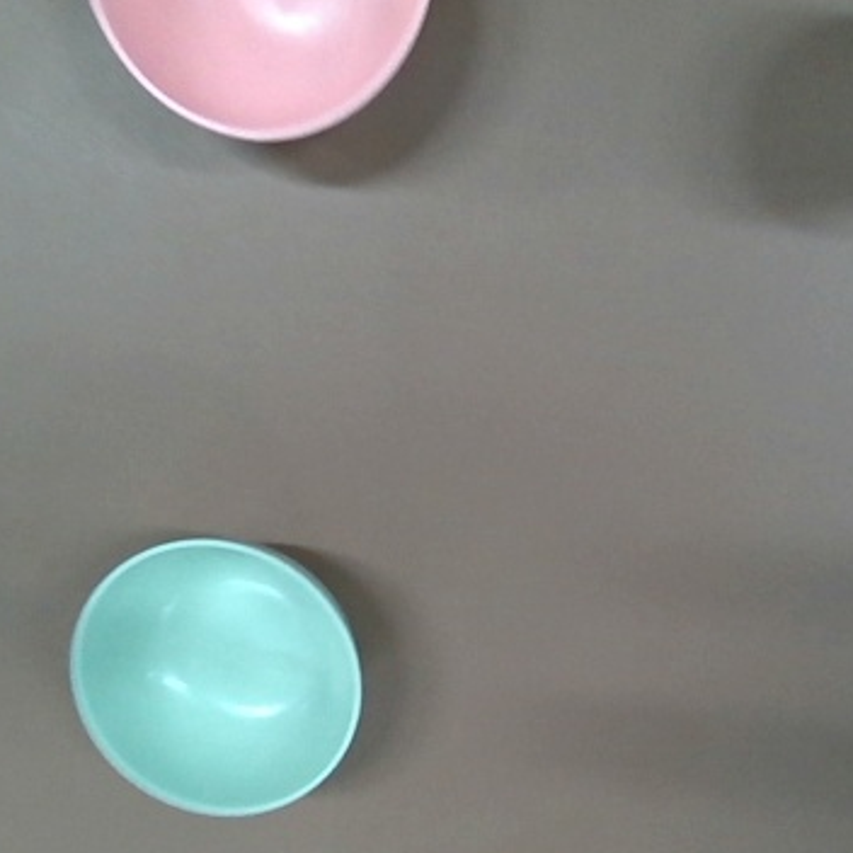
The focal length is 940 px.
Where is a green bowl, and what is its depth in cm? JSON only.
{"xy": [214, 655], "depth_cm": 47.5}
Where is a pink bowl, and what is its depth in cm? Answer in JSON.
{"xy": [258, 61], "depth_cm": 39.3}
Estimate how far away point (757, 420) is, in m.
0.429
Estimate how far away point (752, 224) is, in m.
0.407
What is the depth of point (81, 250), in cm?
43.3
